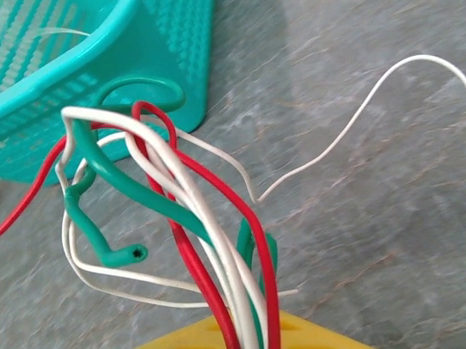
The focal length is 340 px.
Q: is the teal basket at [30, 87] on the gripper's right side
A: no
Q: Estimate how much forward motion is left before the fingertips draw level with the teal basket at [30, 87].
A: about 104 mm
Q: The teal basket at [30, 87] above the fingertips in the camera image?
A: yes
